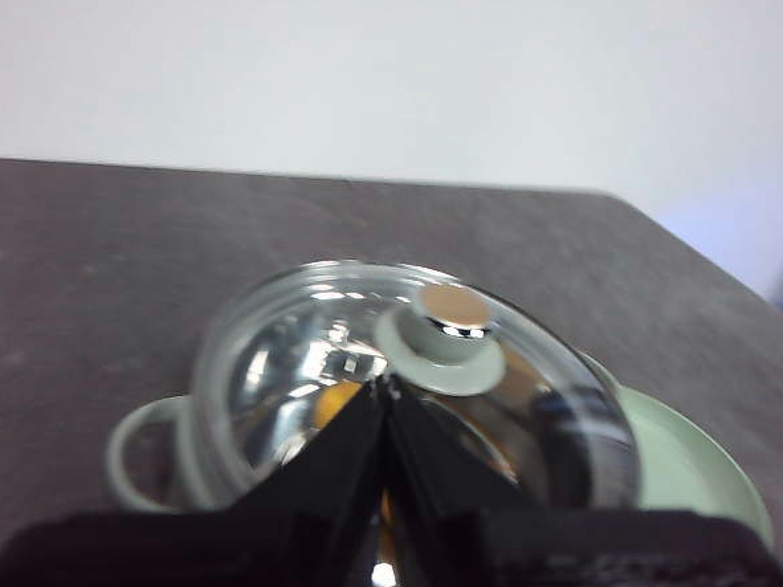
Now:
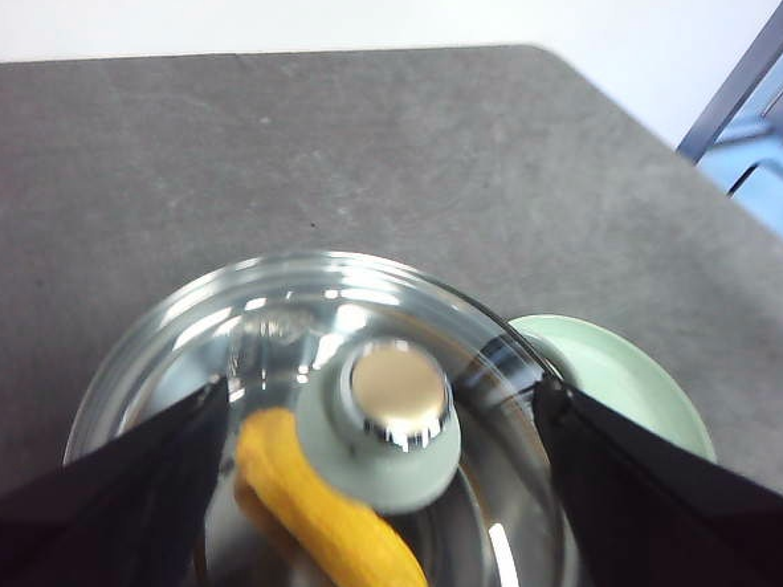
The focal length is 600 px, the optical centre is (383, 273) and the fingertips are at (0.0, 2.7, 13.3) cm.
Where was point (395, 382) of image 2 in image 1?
[452, 304]
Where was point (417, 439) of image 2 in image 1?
[466, 332]
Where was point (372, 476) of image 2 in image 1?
[430, 368]
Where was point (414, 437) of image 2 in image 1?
[463, 331]
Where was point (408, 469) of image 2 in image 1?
[456, 370]
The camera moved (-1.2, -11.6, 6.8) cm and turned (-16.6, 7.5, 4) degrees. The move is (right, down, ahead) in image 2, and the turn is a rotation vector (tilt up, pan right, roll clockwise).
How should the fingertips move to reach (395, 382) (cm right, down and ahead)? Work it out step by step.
Match in image 1: (452, 304)
Lens distortion: small
Corrected for the turn = (452, 304) rotated by (16.6, -7.5, -4) degrees = (369, 125)
Disparity in y = 125 - 382 = -257 px
Pixels from centre = 125 - 273 = -148 px
Depth = (focal length × move down - pixels from centre × move ahead) / disparity = (600 × (-11.6) - (-148) × 6.8) / (-257) = (-6960 - (-1006.4)) / (-257) = -5953.6 / (-257) = 23.2 cm
Right of the camera = (x - centre x) × depth / focal length = (395 - 383) × 23.2 / 600 = 0.5 cm
Down from the camera = (y - centre y) × depth / focal length = (382 - 273) × 23.2 / 600 = 4.2 cm
Offset = (right, down, depth) - fingertips = (0.5, 4.2, 23.2) - (0.0, 2.7, 13.3) = (0.5, 1.5, 9.9) cm
Would the fingertips close on that exact spot? no
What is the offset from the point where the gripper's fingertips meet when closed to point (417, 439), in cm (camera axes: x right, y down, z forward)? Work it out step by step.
Match in image 1: (466, 332)
Lens distortion: small
Corrected for the turn = (466, 332) rotated by (16.6, -7.5, -4) degrees = (385, 153)
Disparity in y = 153 - 439 = -286 px
Pixels from centre = 153 - 273 = -120 px
Depth = (focal length × move down - pixels from centre × move ahead) / disparity = (600 × (-11.6) - (-120) × 6.8) / (-286) = (-6960 - (-816)) / (-286) = -6144 / (-286) = 21.5 cm
Right of the camera = (x - centre x) × depth / focal length = (417 - 383) × 21.5 / 600 = 1.2 cm
Down from the camera = (y - centre y) × depth / focal length = (439 - 273) × 21.5 / 600 = 5.9 cm
Offset = (right, down, depth) - fingertips = (1.2, 5.9, 21.5) - (0.0, 2.7, 13.3) = (1.2, 3.2, 8.2) cm
Would the fingertips close on that exact spot? no
